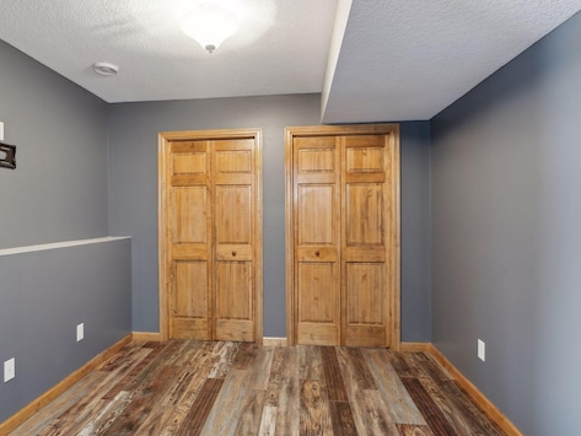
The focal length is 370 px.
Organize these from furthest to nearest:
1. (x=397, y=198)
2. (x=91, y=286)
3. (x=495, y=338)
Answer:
(x=397, y=198)
(x=91, y=286)
(x=495, y=338)

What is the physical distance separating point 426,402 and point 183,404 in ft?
5.29

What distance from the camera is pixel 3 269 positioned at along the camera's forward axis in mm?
1940

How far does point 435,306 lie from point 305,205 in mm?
1466

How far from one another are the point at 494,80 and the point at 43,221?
3165mm

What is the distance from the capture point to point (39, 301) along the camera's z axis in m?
2.24

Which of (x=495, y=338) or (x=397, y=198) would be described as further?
(x=397, y=198)

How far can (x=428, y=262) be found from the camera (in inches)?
139

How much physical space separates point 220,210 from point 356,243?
1.34 meters

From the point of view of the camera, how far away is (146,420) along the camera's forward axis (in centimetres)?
214

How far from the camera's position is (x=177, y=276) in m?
3.58

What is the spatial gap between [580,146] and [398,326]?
88.1 inches

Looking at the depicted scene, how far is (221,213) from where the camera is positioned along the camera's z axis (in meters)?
3.56

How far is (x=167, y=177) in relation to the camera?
356cm

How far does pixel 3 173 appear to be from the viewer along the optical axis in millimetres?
2176

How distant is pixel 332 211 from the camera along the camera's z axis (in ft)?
11.6

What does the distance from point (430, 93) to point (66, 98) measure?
2809 millimetres

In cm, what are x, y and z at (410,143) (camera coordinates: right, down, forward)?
(109, -69, 353)

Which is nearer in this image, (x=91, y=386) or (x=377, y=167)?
(x=91, y=386)

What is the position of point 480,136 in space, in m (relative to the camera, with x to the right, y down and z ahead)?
(1.24, -0.53, 2.58)

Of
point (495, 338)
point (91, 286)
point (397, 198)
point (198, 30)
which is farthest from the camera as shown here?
point (397, 198)

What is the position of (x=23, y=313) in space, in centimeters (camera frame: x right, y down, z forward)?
(-165, 59, 211)

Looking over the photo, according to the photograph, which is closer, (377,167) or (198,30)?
(198,30)
